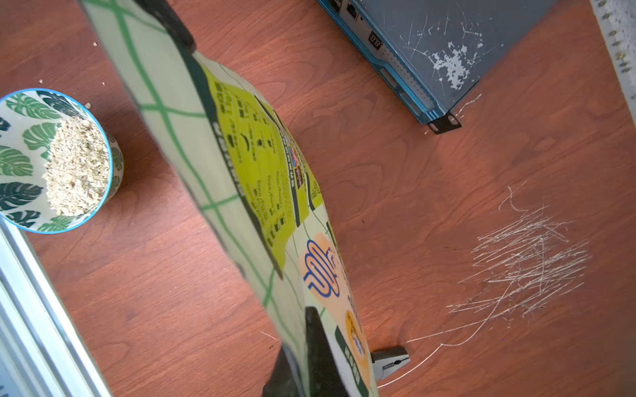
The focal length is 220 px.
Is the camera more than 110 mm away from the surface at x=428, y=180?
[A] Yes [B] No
A
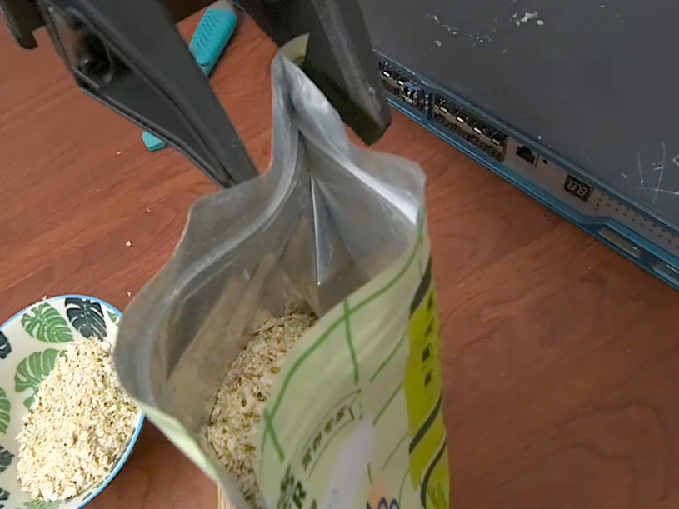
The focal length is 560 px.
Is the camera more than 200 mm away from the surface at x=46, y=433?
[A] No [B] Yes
B
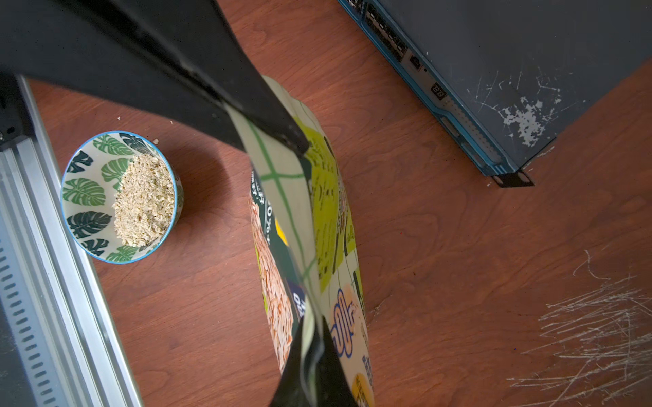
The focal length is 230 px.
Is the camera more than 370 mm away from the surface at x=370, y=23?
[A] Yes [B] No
B
